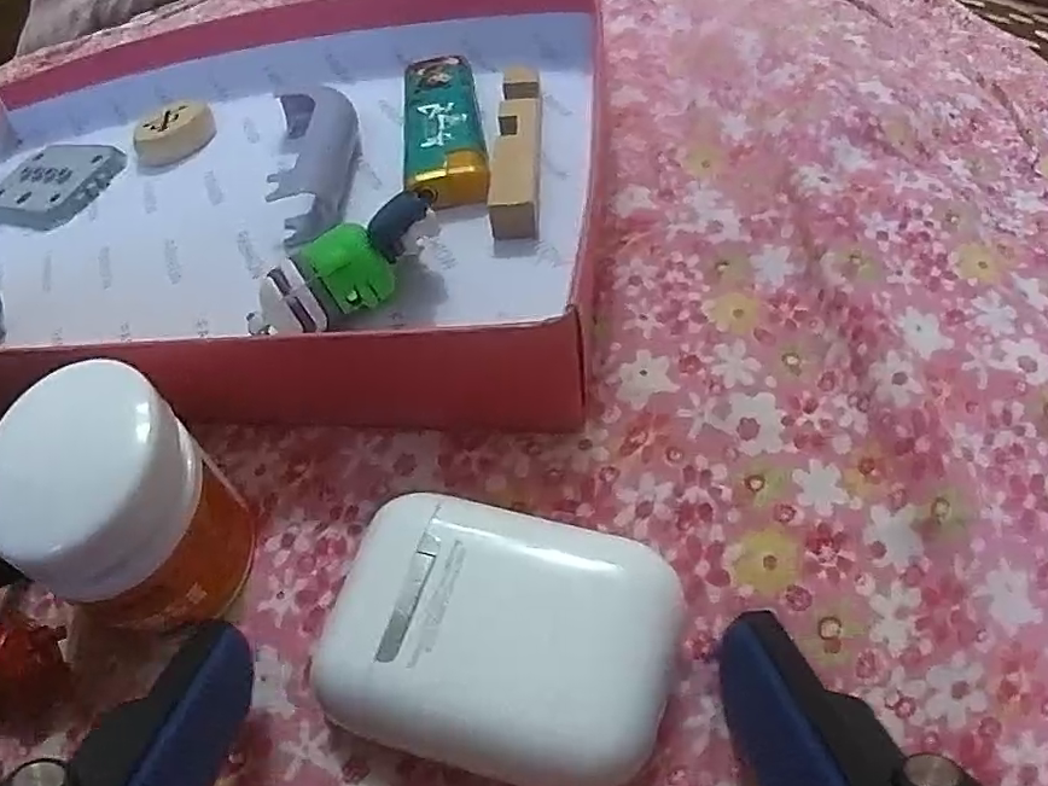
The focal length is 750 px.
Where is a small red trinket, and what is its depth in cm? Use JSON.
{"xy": [0, 663], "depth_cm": 12.0}
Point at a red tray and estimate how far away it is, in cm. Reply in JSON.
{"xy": [199, 378], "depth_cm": 14.4}
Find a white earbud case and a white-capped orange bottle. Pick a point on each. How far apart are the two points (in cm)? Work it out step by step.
White earbud case: pixel (507, 646), depth: about 10.6 cm
White-capped orange bottle: pixel (102, 499), depth: about 10.5 cm
Offset across the image: about 6.6 cm
Depth offset = 10.6 - 10.5 = 0.1 cm
Straight-line distance = sqrt(offset across the image^2 + depth offset^2) = sqrt(6.6^2 + 0.1^2) = 6.6 cm
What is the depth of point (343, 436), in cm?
15.6
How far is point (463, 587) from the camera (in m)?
0.112
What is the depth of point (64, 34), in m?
0.727
